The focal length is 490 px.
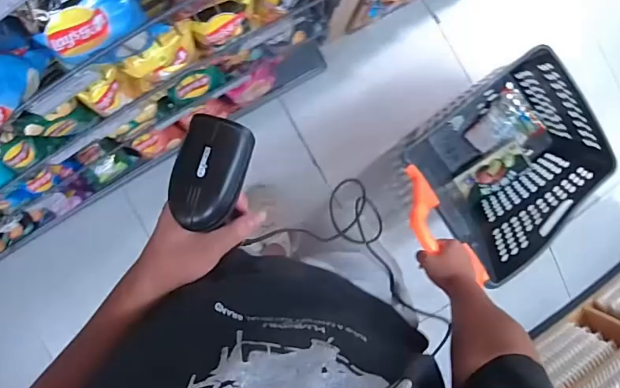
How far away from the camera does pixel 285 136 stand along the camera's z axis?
146.6 centimetres

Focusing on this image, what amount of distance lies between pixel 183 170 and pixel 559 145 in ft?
4.120

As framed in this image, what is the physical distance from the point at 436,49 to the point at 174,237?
134.1 cm

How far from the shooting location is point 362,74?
1474 millimetres

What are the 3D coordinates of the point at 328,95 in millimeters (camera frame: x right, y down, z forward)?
(56, -299, 1455)

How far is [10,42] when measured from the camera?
1.688ft

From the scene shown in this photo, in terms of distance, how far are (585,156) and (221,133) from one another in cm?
108.0

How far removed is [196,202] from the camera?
1.338ft

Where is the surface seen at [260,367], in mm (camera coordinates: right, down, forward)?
(-37, 135, 358)

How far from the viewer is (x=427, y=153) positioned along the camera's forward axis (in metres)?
1.442

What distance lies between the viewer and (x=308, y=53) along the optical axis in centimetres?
142.7

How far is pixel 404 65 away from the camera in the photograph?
1.510m

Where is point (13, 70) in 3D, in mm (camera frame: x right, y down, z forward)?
(-366, -148, 505)

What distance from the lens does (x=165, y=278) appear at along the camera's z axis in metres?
0.435

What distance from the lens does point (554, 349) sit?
1.349 m
